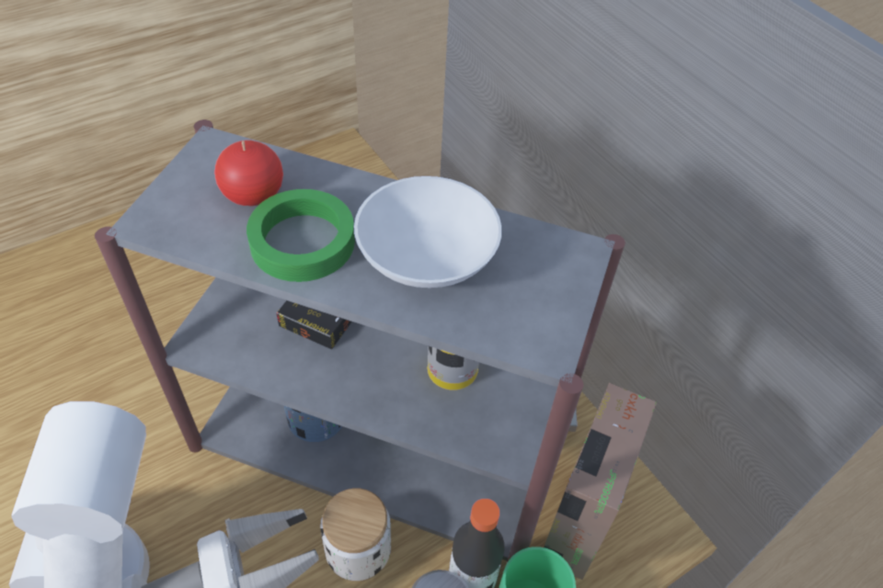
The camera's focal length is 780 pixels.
Tell me the distance from the viewpoint to the bowl near column 428, row 231.
=> 791 millimetres.
Which of the box near column 600, row 478 or point column 239, row 296 is the shorter distance from the camera?
=> The box near column 600, row 478.
Next: point column 348, row 495 or point column 68, row 468, which is closer to the camera?
=> Point column 68, row 468.
So how far away from us is the bottle near column 478, row 547 in this picture?
=> 863 millimetres.
Is point column 463, row 476 less than 500 millimetres from the camera? Answer yes or no.
=> No.
What distance separates the jar near column 356, row 534 from the camera?
=> 939 millimetres.
